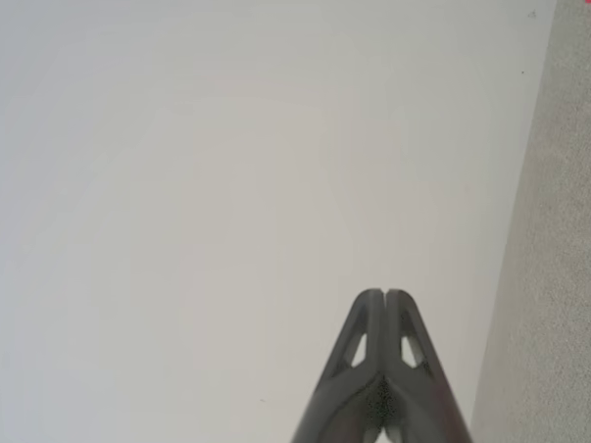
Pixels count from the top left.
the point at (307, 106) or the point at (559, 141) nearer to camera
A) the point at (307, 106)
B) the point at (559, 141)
B)
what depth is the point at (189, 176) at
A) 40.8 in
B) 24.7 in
B)
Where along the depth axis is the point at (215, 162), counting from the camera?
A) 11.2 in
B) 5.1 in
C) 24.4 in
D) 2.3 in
C)
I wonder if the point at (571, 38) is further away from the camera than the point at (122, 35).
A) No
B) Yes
A)
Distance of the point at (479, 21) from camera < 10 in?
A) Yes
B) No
B)
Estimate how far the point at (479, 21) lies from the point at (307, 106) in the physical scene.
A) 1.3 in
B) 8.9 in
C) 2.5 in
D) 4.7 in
B)
